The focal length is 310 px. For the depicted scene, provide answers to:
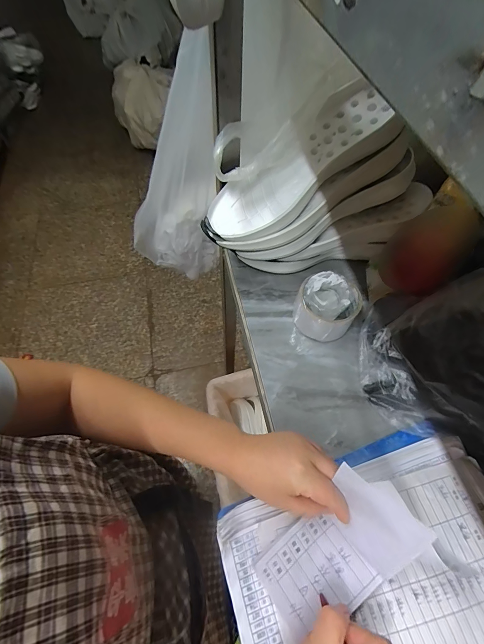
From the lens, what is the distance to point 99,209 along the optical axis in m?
2.051

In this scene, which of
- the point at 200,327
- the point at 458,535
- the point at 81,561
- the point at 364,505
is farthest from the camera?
the point at 200,327

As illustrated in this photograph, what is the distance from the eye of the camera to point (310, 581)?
30.1 centimetres

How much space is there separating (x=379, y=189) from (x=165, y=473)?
577mm

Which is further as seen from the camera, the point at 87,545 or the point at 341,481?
the point at 341,481

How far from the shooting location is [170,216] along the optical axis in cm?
55.7

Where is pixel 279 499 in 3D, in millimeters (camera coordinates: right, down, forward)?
(37, 171, 299)

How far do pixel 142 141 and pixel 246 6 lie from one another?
90.66 inches

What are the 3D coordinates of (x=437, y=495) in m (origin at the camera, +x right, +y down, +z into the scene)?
(0.214, 0.191, 0.340)

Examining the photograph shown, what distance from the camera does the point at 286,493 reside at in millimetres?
290

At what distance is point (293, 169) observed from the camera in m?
0.424

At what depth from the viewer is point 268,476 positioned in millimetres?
293

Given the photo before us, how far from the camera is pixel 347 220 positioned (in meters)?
0.480

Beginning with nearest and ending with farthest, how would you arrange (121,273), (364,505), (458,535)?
1. (364,505)
2. (458,535)
3. (121,273)

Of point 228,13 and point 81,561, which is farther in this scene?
point 228,13

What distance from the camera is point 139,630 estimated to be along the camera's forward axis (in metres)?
0.256

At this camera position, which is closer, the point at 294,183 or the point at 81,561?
the point at 81,561

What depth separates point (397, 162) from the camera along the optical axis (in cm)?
42.9

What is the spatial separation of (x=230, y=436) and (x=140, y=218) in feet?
1.333

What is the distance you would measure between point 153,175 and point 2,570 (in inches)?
19.37

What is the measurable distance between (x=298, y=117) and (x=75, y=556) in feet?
1.581

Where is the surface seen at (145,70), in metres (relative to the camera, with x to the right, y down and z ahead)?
(-0.615, -1.615, 1.986)

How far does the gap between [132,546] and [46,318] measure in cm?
159.2
